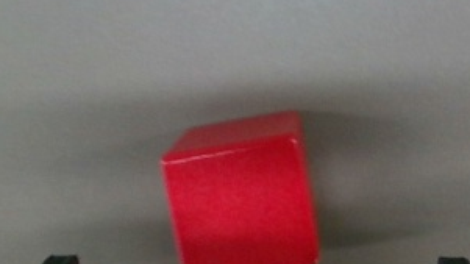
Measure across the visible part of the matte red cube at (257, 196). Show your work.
True size ~ 5.0 cm
Opposite edges: (170, 212), (311, 187)
Size in pixels = sqrt((311 - 170)**2 + (212 - 187)**2) = 143 px
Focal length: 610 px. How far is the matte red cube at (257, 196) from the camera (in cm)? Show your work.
Distance = focal length * true size / size in pixels = 610 * 5.0 / 143 = 21.3 cm
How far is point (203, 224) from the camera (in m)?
0.210
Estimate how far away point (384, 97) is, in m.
0.257
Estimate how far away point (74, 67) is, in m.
0.255
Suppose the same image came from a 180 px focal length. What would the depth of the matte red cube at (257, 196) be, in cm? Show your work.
Distance = focal length * true size / size in pixels = 180 * 5.0 / 143 = 6.3 cm
